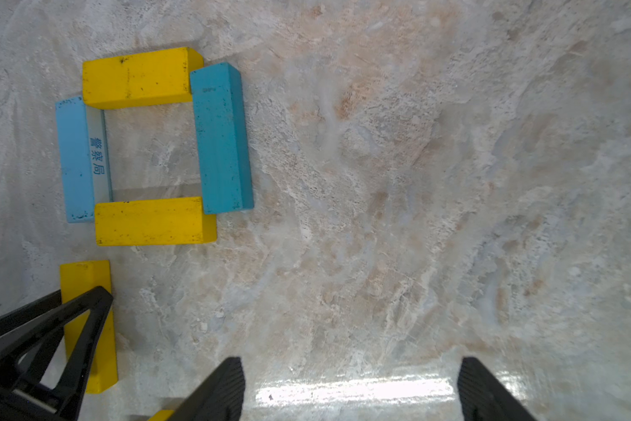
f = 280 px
Operator: lateral offset of the teal block at column 216, row 81 from the gripper fingers? (in cm)
Robot: left 9.2
Operator: lateral delta fingertips to the yellow block at column 142, row 79
(in cm)
Robot: left 14.9
Operator: Which direction, up or down in its own view, must the hand go to point right at the yellow block at column 142, row 79?
Robot: up
Operator: Does the TCP fall short of the yellow block at column 142, row 79 after 30 cm along its heading?
Robot: No
